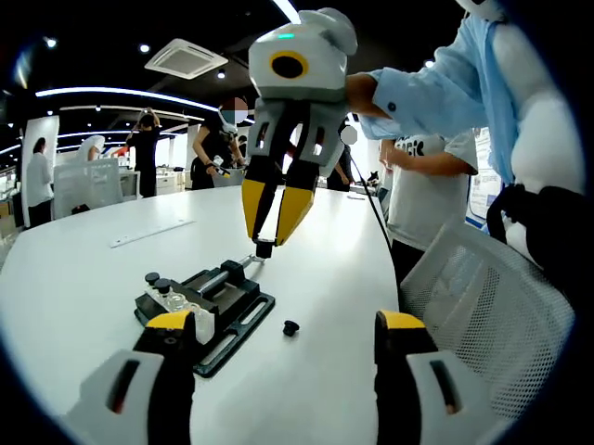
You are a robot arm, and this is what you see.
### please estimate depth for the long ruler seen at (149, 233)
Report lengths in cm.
roughly 42.9 centimeters

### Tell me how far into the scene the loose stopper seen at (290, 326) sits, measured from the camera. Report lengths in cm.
roughly 19.8 centimeters

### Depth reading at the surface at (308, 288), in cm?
roughly 29.4 centimeters

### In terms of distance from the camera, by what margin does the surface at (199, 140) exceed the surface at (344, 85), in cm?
roughly 129.4 centimeters

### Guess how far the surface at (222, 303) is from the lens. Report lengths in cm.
roughly 20.4 centimeters

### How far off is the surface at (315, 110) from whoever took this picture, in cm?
roughly 14.3 centimeters

